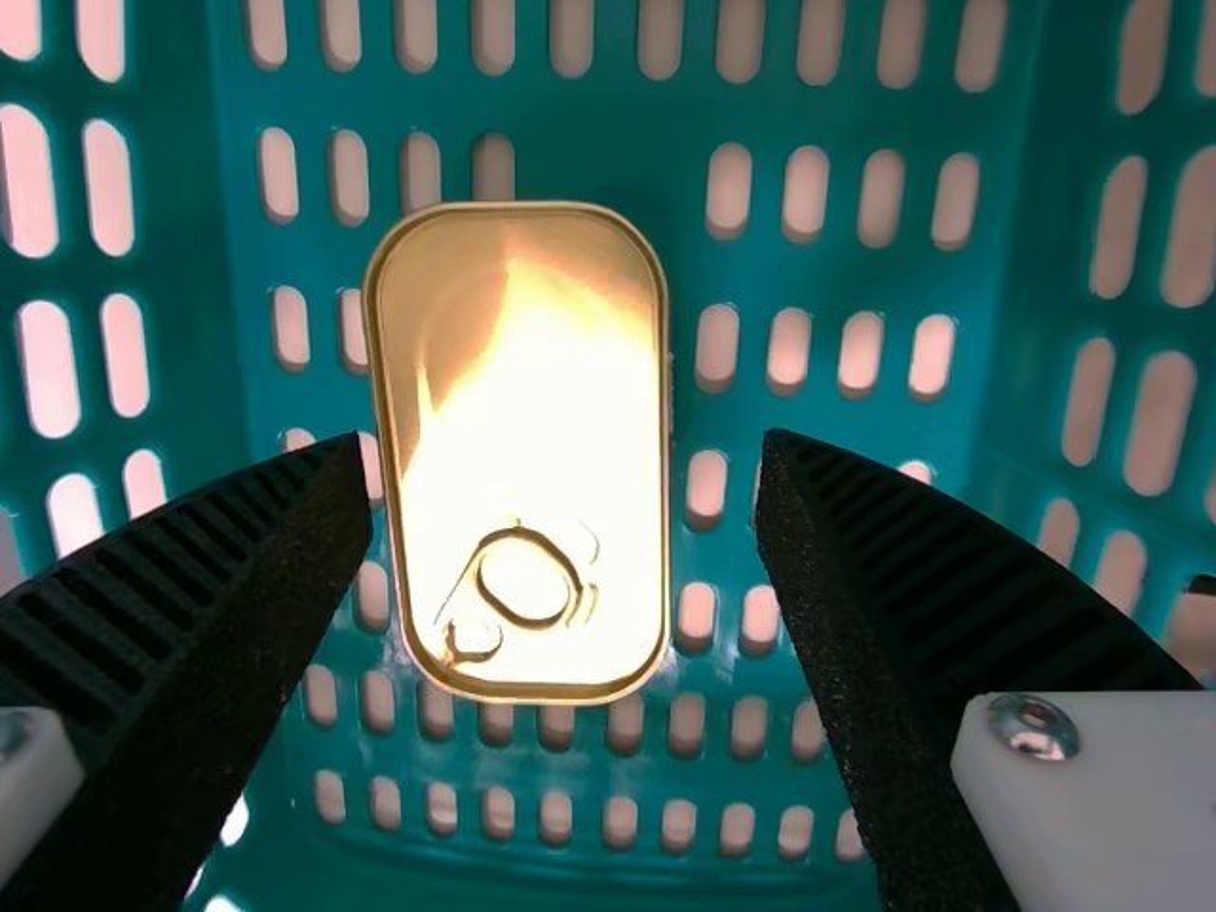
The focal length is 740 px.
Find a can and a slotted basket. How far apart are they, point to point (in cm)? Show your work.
Can: at (523, 430), depth ≈ 14.6 cm
Slotted basket: at (835, 114), depth ≈ 17.2 cm
Gap in the image plane ≈ 10.2 cm
Depth gap = 17.2 - 14.6 = 2.6 cm
Straight-line distance = √(gap in the image plane² + depth gap²) = √(10.2² + 2.6²) = 10.5 cm
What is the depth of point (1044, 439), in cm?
16.7
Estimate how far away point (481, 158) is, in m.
0.18
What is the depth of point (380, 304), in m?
0.14
